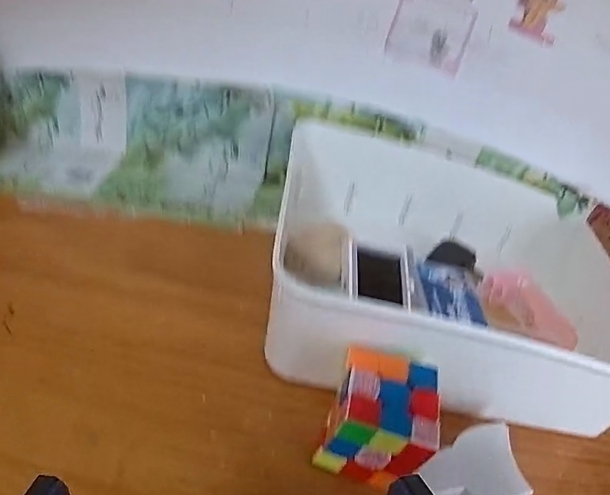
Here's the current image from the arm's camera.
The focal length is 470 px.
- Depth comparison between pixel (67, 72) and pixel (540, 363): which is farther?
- The more distant is pixel (67, 72).
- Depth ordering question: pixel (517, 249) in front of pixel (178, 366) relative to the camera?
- No.
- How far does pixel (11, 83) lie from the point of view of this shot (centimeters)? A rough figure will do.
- 45 centimeters or so.
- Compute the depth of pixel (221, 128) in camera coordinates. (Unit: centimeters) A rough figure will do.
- The camera is 47 centimeters from pixel (221, 128).
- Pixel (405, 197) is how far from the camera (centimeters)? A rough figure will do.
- 47 centimeters from the camera.
